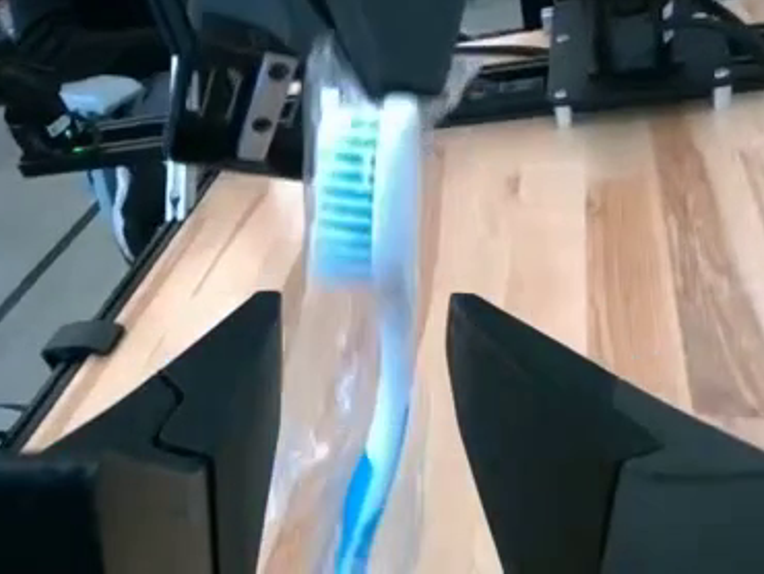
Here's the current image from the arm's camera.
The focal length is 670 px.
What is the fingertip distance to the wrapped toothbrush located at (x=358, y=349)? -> 0.6 centimeters
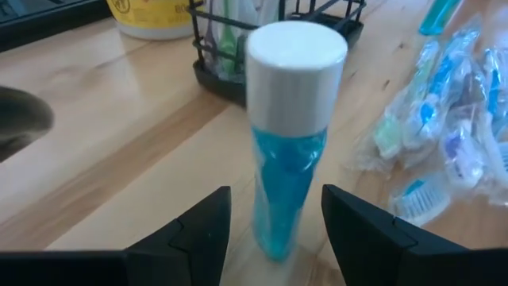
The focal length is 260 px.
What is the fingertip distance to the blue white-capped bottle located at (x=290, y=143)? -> 5.2 centimeters
